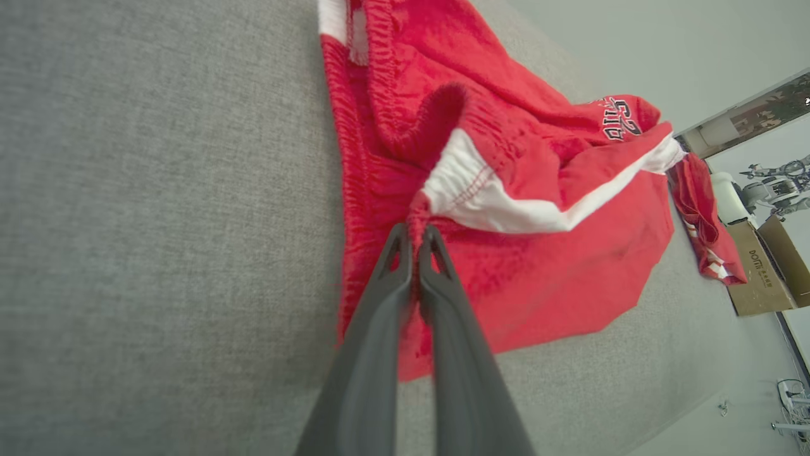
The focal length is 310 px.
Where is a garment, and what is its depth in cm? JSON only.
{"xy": [527, 170], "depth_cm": 12.1}
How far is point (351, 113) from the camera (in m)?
0.13
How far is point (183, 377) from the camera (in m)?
0.08
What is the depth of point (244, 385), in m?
0.09
